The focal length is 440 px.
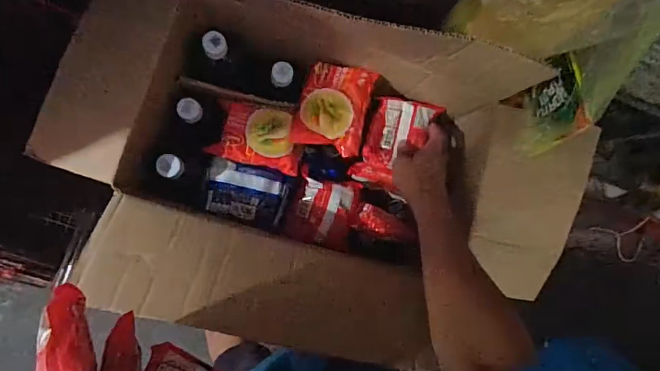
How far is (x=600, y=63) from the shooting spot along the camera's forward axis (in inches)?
16.45

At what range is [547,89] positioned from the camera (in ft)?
1.677

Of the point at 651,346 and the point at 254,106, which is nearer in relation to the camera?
the point at 254,106

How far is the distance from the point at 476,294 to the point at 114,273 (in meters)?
0.365

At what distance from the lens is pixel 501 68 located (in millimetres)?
521

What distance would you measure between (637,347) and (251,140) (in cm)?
163.2

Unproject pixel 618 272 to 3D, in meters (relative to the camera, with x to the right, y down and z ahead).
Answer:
(1.006, 0.305, 1.517)

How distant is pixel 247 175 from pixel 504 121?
0.343 metres

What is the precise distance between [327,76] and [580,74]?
0.318 meters

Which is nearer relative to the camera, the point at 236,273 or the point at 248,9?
the point at 236,273

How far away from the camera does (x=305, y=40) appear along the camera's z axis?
608mm

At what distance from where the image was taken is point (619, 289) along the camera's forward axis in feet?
5.014

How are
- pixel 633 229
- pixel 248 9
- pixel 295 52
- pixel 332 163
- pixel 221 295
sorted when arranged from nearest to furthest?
1. pixel 221 295
2. pixel 248 9
3. pixel 295 52
4. pixel 332 163
5. pixel 633 229

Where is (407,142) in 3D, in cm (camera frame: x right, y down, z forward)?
(11.4, -6.4, 64.5)

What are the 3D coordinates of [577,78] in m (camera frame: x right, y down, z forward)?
(0.263, -0.114, 0.463)

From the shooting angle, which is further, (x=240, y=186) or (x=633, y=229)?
(x=633, y=229)

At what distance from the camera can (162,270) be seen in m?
0.457

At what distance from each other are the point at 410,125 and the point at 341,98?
0.368 ft

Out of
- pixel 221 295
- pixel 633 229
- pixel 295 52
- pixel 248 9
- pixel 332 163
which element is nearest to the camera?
pixel 221 295

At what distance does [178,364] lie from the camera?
36.7 centimetres

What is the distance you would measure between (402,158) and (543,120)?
0.177 m

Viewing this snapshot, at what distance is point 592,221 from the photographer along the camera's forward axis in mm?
1481

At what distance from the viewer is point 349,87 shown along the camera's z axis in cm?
61.8
